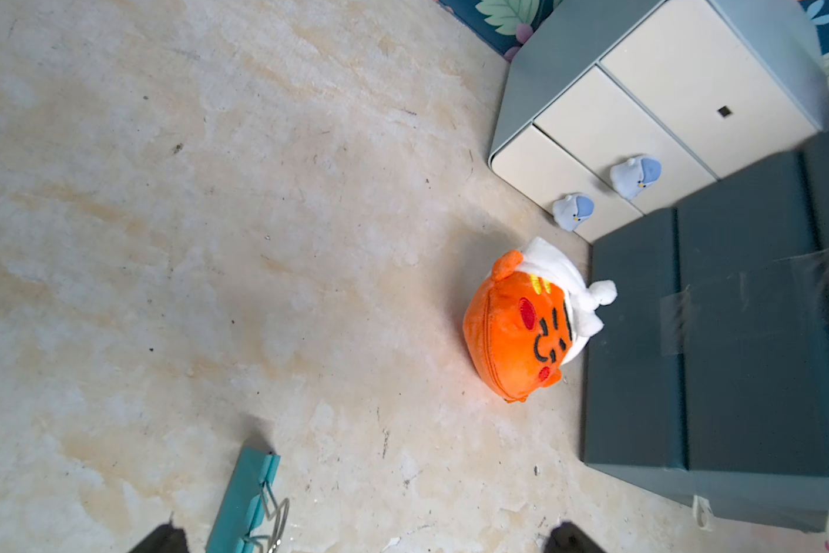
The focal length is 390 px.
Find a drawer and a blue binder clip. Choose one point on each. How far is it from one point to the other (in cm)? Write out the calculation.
Drawer: pixel (601, 127), depth ≈ 29.5 cm
Blue binder clip: pixel (248, 503), depth ≈ 19.5 cm
Gap in the image plane ≈ 32.0 cm
Depth gap = 29.5 − 19.5 = 10.0 cm
Total distance = √(gap in the image plane² + depth gap²) = √(32.0² + 10.0²) = 33.5 cm
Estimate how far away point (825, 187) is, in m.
0.236
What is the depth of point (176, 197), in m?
0.235
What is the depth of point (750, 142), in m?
0.274
